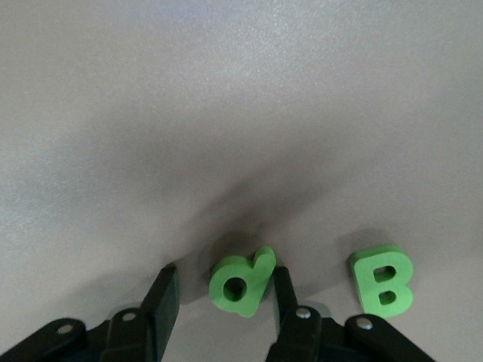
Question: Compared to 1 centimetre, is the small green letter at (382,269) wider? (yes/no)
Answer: yes

